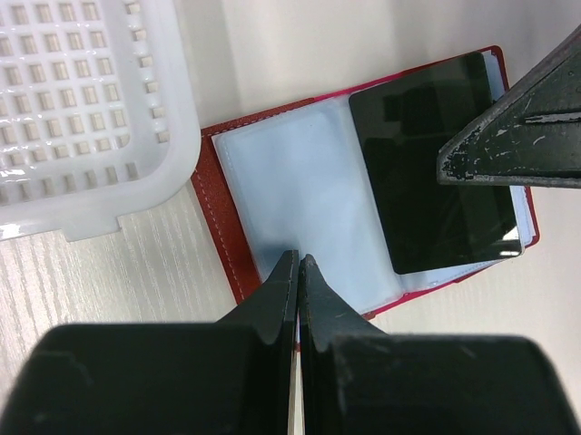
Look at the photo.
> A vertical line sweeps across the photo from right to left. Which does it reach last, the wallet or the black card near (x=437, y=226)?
The wallet.
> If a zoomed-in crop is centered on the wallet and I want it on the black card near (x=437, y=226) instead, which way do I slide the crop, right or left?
Right.
